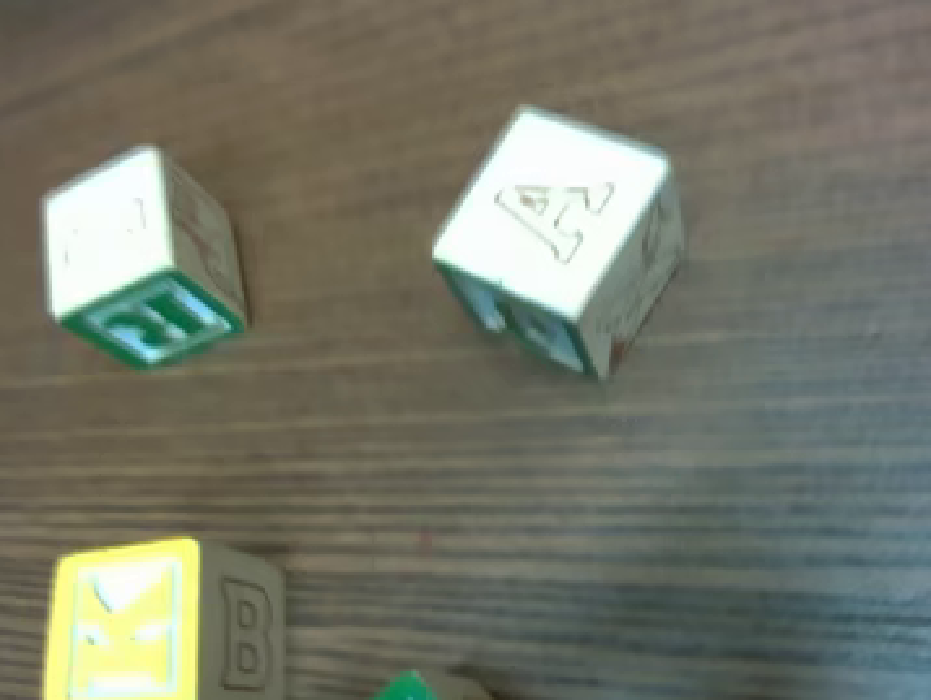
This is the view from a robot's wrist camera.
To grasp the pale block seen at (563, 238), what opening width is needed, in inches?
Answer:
around 1.5 inches
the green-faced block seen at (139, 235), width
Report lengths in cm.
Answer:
around 4.3 centimeters
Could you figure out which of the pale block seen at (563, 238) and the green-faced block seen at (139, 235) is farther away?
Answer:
the green-faced block
